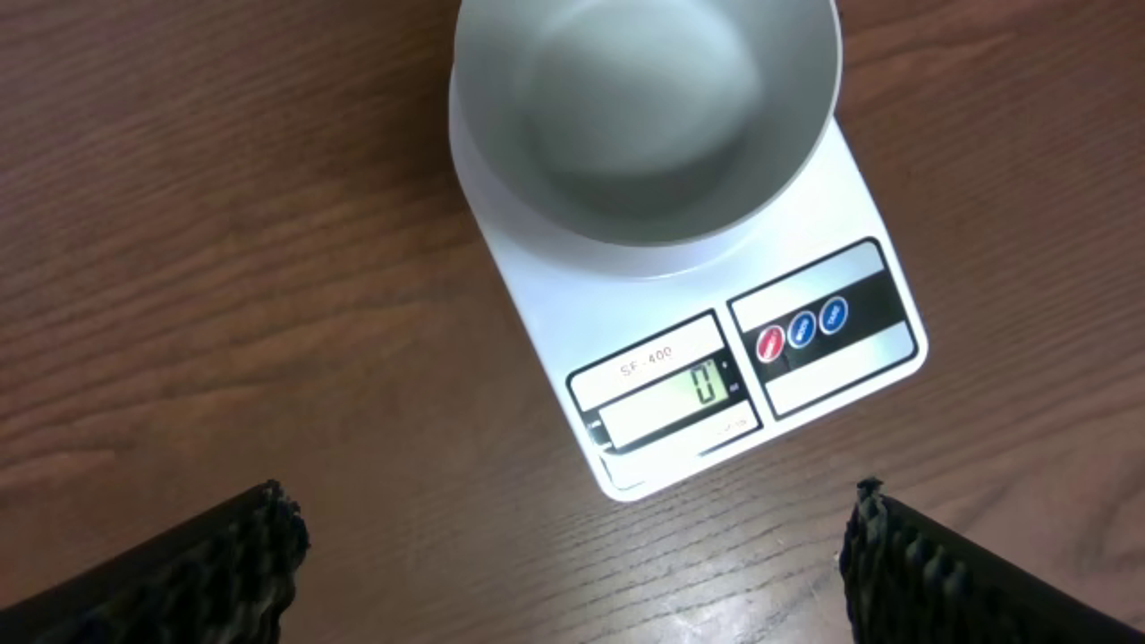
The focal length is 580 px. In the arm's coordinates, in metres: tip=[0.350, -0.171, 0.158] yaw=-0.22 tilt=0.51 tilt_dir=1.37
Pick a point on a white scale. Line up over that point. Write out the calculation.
White scale: at (712, 338)
Where the gripper would land: (576, 422)
Offset right in the picture ≈ 0.056 m
Offset up in the picture ≈ 0.035 m
Picture right, in the arm's axes = (cos(yaw), sin(yaw)) = (cos(-0.22), sin(-0.22)) = (0.976, -0.218)
Picture up, in the arm's axes = (-sin(yaw), cos(yaw)) = (0.218, 0.976)
Move = offset right × picture right + offset up × picture up = 0.056 × (0.976, -0.218) + 0.035 × (0.218, 0.976) = (0.062, 0.022) m
Target = tip + move = (0.350, -0.171) + (0.062, 0.022) = (0.412, -0.149) m
Length of the move = √(0.062² + 0.022²) = 0.066 m
Lined up before moving (within 0.02 m)? 0.066 ≥ 0.02, so no
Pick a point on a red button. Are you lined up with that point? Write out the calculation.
Red button: at (770, 347)
Where the gripper would land: (576, 422)
Offset right in the picture ≈ 0.080 m
Offset up in the picture ≈ 0.031 m
Picture right, in the arm's axes = (cos(yaw), sin(yaw)) = (cos(-0.22), sin(-0.22)) = (0.976, -0.218)
Picture up, in the arm's axes = (-sin(yaw), cos(yaw)) = (0.218, 0.976)
Move = offset right × picture right + offset up × picture up = 0.080 × (0.976, -0.218) + 0.031 × (0.218, 0.976) = (0.085, 0.013) m
Target = tip + move = (0.350, -0.171) + (0.085, 0.013) = (0.435, -0.158) m
Length of the move = √(0.085² + 0.013²) = 0.086 m
Lined up (within 0.02 m)? 0.086 ≥ 0.02, so no
